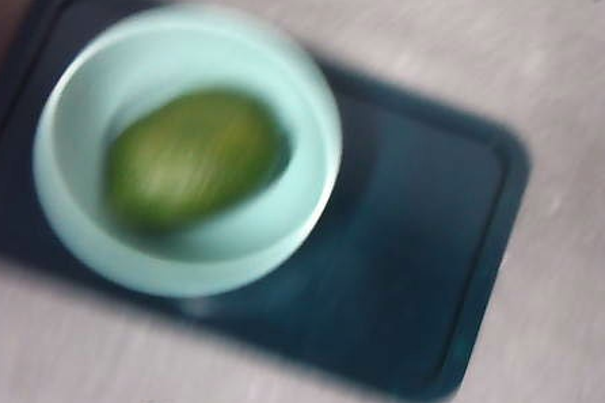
width of the small dull dark-green rounded avocado more than 10 cm? Reply YES or NO. NO.
If someone slid the dark rectangular tray near (379, 303) over to the pale teal ceramic bowl near (162, 54), would it travel up or down in the frame? Up.
To place the pale teal ceramic bowl near (162, 54) at the small dull dark-green rounded avocado, would a person move it down or up in the picture? Down.
The dark rectangular tray near (379, 303) is the target. Which way does the small dull dark-green rounded avocado have to move in the image to reach it, right or left? Right.
Seen from the wrist camera, is moving the pale teal ceramic bowl near (162, 54) toward the dark rectangular tray near (379, 303) a move to the right or to the left? Right.
